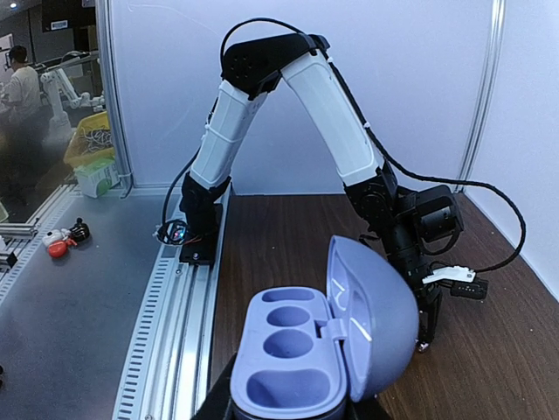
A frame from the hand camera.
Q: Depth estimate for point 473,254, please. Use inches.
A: The depth is 22.7 inches.
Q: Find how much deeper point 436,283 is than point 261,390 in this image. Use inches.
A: 12.5 inches behind.
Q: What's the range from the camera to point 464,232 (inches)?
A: The camera is 25.4 inches from point 464,232.
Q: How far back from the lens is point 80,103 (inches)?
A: 38.7 inches from the camera.
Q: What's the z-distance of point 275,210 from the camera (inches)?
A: Close to 27.5 inches.
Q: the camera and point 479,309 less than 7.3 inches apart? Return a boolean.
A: False
